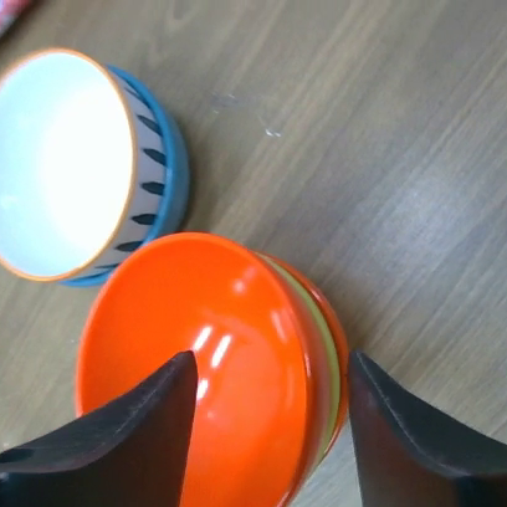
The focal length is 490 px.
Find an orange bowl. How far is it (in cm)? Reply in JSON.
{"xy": [196, 292], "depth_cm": 20.5}
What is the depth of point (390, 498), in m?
0.085
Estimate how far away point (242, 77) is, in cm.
27.2
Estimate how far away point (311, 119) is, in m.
0.260
